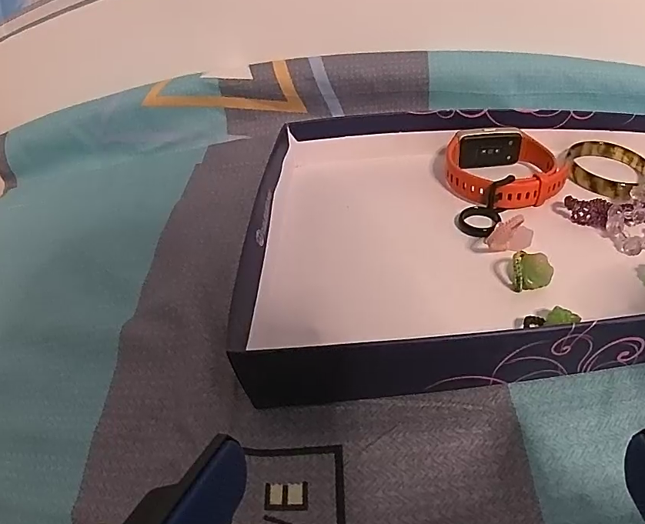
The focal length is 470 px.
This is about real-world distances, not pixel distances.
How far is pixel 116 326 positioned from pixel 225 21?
0.869 ft

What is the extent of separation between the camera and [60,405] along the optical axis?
183mm

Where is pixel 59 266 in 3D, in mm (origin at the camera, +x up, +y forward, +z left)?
(1, 267, 169)

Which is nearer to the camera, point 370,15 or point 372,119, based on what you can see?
point 372,119

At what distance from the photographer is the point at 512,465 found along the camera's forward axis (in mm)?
136

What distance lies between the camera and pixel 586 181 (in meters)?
0.25

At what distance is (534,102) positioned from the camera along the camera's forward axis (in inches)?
13.51

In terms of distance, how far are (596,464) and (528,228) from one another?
12.0 centimetres

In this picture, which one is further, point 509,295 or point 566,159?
point 566,159

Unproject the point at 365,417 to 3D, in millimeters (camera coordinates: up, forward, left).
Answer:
(-55, 160, -14)

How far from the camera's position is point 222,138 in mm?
395

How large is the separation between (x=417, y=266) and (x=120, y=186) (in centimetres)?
24.5

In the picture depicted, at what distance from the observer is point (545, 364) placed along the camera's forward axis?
0.15 m

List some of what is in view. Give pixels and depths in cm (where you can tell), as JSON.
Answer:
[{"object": "black ring", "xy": [476, 222]}, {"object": "orange watch", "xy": [499, 168]}, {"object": "dark blue box lid", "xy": [506, 364], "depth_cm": 15.1}, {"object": "brown-green bangle", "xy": [611, 168]}]

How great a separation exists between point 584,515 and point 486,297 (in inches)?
4.01

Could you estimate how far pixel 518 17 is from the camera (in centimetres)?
32.3

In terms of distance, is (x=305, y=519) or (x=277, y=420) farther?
(x=277, y=420)

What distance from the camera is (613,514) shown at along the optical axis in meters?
0.11
